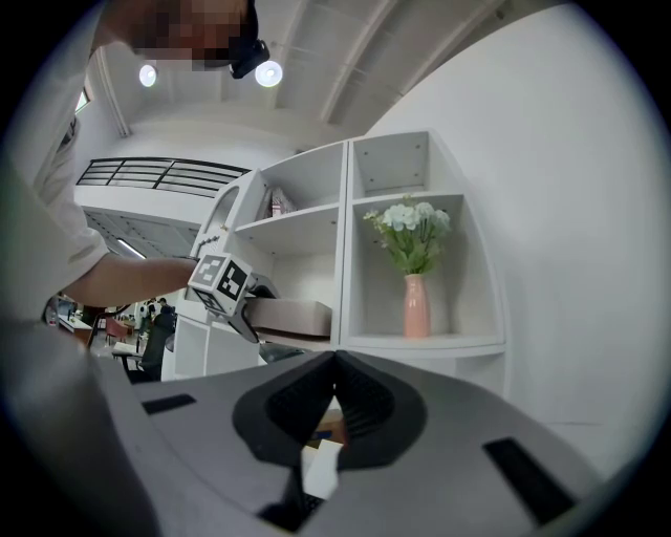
What's the z-distance of the point at column 231, row 170 from the camera? Use a full sentence.
The z-distance from the camera to the point at column 231, row 170 is 92.5 in.
how far away is the point at column 246, row 261 from the camera in this shot
Use a full sentence.
The picture puts the point at column 246, row 261 at a depth of 21.3 in.
Please compare the point at column 334, row 324 and the point at column 193, row 216 and say which is nearer to the camera. Use a full sentence.
Of the point at column 334, row 324 and the point at column 193, row 216, the camera is closer to the point at column 334, row 324.
